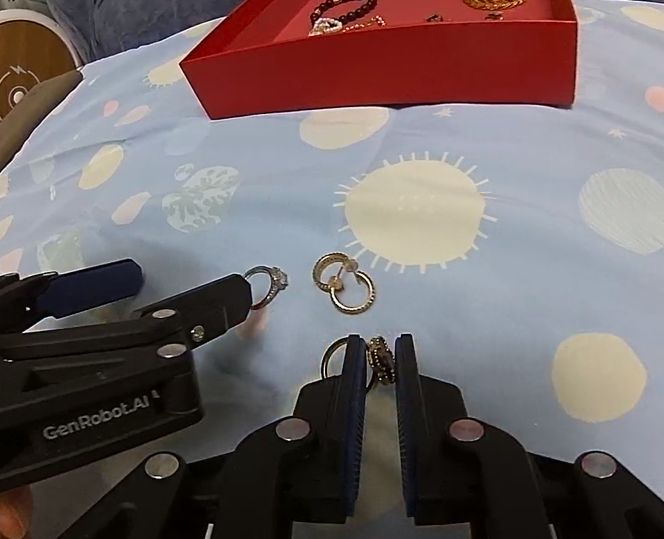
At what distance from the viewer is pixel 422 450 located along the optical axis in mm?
77

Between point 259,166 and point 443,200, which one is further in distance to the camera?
point 259,166

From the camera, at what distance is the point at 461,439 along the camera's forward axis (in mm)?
75

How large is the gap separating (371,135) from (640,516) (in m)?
0.207

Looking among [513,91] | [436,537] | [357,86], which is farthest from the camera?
[357,86]

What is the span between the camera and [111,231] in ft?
0.796

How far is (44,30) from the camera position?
876mm

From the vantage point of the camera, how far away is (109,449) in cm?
8.3

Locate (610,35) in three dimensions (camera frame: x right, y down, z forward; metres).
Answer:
(0.190, -0.161, 0.217)

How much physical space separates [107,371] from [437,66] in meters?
0.197

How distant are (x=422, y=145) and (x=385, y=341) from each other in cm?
10.5

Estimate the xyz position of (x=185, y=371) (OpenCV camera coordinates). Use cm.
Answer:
(-3.5, 2.4, 9.5)

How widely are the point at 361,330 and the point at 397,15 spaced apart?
0.269m

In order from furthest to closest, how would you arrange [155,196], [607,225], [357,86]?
[155,196] > [357,86] > [607,225]

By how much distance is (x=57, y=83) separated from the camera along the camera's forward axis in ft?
1.542

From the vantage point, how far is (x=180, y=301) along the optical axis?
13.1 centimetres

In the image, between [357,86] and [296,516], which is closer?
[296,516]

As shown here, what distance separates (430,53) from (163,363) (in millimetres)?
184

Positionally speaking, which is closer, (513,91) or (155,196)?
(513,91)

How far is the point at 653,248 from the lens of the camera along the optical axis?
0.136 m

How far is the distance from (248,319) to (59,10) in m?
1.330

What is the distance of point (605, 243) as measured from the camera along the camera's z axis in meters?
0.145

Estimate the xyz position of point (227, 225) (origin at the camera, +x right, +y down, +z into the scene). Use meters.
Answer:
(-0.053, -0.021, 0.212)
